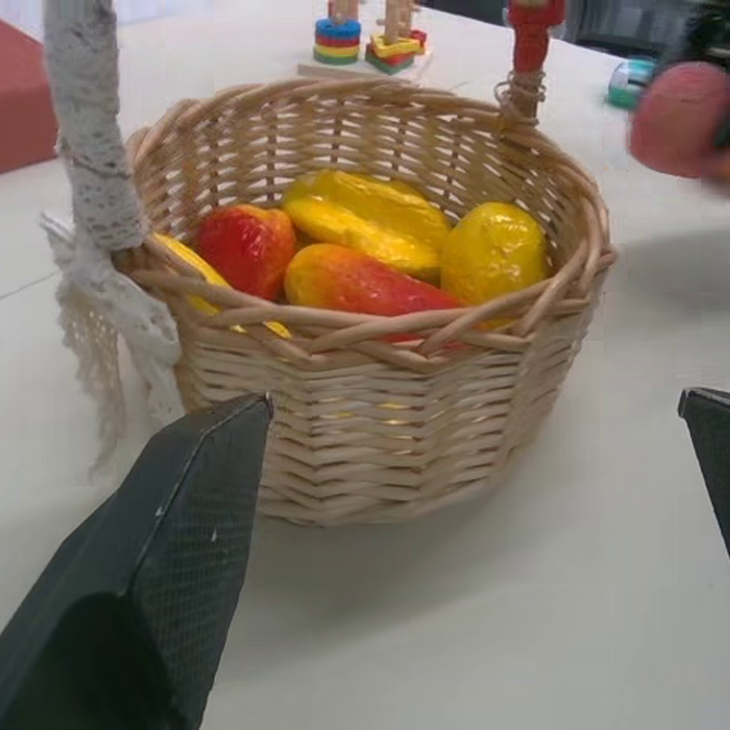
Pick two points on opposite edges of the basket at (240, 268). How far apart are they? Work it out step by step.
True size ≈ 18.0 cm
Edge pixels: (50, 236), (585, 326)
Size in the image = sqrt((585 - 50)^2 + (326 - 236)^2) = 543 px
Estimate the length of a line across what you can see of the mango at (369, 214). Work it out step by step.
True size ≈ 8.4 cm
Edge pixels: (290, 185), (443, 243)
Size in the image = sqrt((443 - 290)^2 + (243 - 185)^2) = 164 px
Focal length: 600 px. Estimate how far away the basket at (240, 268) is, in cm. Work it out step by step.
Depth = focal length * true size / size in the image = 600 * 18.0 / 543 = 19.9 cm
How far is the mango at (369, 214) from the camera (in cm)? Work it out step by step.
Depth = focal length * true size / size in the image = 600 * 8.4 / 164 = 30.7 cm
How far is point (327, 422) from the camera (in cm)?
19.1
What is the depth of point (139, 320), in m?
0.178
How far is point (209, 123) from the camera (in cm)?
26.4
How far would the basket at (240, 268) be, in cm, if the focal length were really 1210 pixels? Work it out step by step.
Depth = focal length * true size / size in the image = 1210 * 18.0 / 543 = 40.1 cm
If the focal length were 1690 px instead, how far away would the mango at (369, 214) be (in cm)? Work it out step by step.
Depth = focal length * true size / size in the image = 1690 * 8.4 / 164 = 86.6 cm
